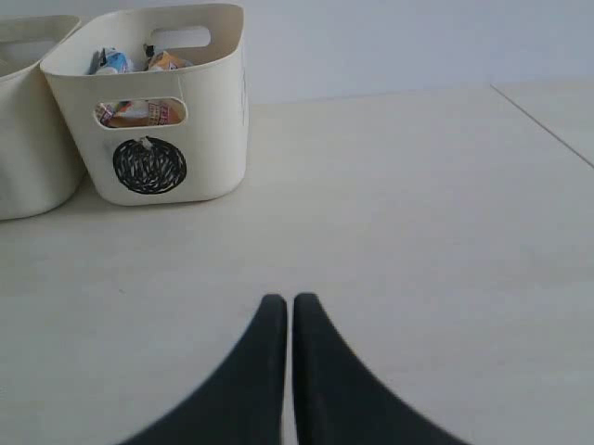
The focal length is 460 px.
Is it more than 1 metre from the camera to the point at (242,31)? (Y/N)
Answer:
N
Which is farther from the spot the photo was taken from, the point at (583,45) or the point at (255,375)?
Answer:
The point at (583,45)
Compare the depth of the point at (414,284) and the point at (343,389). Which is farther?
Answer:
The point at (414,284)
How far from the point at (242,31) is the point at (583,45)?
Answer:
~0.513 metres
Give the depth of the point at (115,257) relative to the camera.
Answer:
~0.409 metres
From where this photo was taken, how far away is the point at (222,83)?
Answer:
~0.407 metres
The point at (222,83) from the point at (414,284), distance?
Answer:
~0.237 metres
